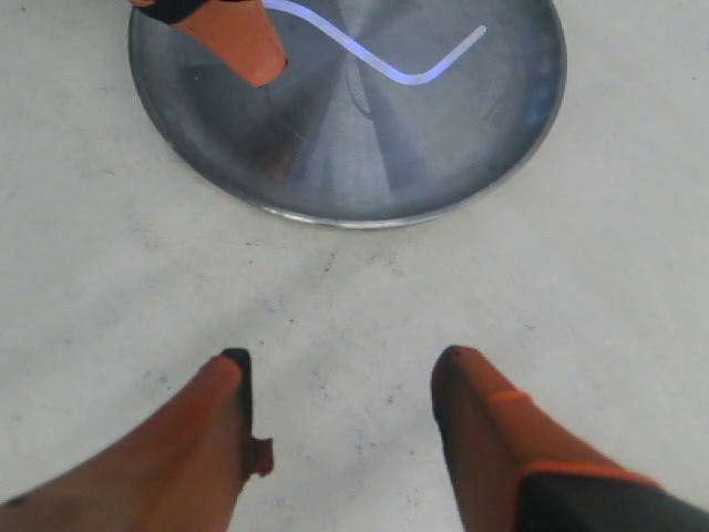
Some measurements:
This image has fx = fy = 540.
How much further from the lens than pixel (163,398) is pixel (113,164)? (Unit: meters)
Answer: 0.046
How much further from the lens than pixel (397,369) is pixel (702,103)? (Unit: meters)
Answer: 0.075
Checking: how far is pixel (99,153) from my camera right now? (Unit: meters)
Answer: 0.314
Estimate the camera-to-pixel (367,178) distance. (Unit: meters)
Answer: 0.313
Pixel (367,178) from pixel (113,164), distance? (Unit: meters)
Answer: 0.144
